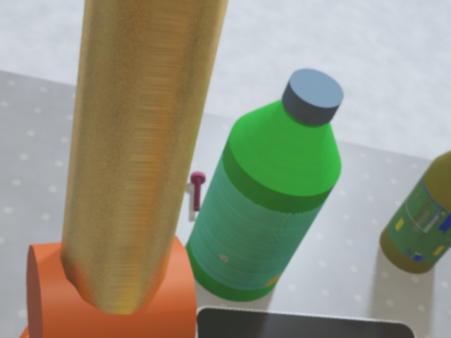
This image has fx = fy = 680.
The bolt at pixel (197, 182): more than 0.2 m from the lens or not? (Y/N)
Y
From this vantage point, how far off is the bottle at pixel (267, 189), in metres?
As far as I can tell, the bottle at pixel (267, 189) is 0.36 m from the camera.
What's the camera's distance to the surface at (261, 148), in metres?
The estimated depth of the surface at (261, 148) from the camera is 0.36 m.
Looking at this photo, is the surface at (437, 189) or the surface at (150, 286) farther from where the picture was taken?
Comparing the surface at (437, 189) with the surface at (150, 286), the object at greater depth is the surface at (437, 189).
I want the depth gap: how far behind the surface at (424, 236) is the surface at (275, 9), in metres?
How much farther the surface at (275, 9) is than the surface at (424, 236) from the camera: 1.69 m.
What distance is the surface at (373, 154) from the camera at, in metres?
From the lens, the surface at (373, 154) is about 0.58 m away.
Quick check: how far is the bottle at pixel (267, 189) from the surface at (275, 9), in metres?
A straight line from the bottle at pixel (267, 189) to the surface at (275, 9) would be 1.88 m long.
